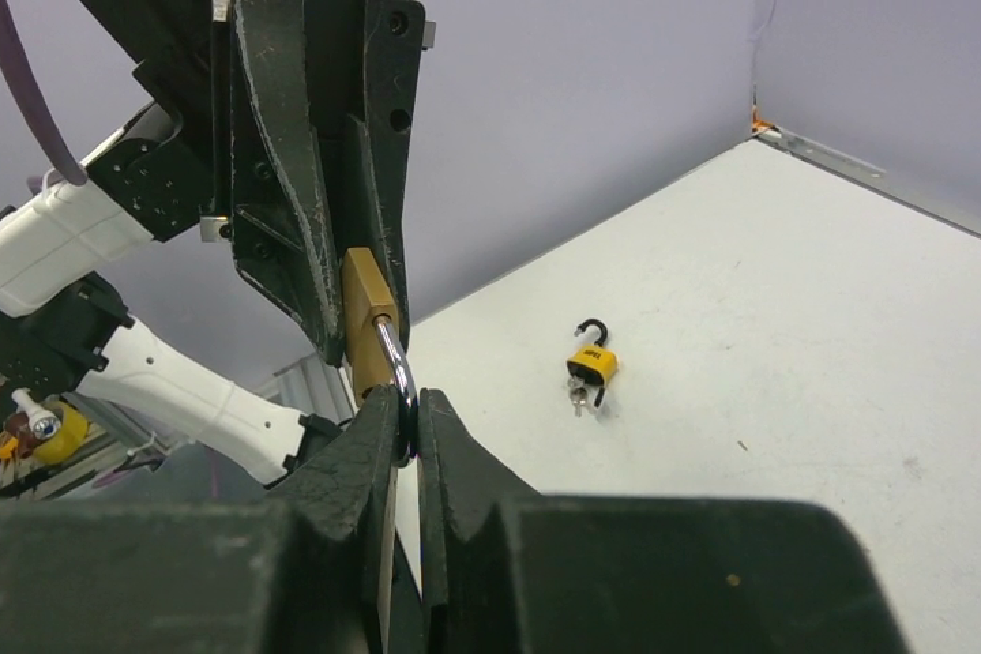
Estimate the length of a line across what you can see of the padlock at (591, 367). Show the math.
Real size ≈ 5.5 cm
Endpoints: (567, 367), (617, 367)
Size in pixels = 617 - 567 = 50 px
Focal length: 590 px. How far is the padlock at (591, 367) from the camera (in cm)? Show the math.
Distance from the camera = focal length · real size / size in pixels = 590 · 5.5 / 50 = 64.9 cm
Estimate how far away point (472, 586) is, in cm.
4.9
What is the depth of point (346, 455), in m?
0.097
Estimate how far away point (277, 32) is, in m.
0.185
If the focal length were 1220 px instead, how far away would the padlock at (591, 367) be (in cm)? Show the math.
Distance from the camera = focal length · real size / size in pixels = 1220 · 5.5 / 50 = 134.2 cm
